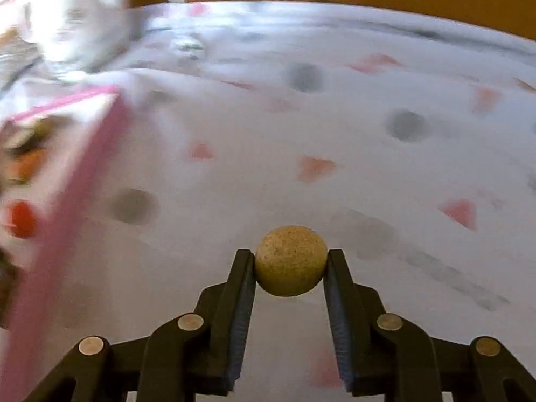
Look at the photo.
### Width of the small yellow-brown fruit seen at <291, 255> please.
2.4 cm.

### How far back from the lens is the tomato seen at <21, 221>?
18.4 cm.

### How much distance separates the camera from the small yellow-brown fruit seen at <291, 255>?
10.9 cm.

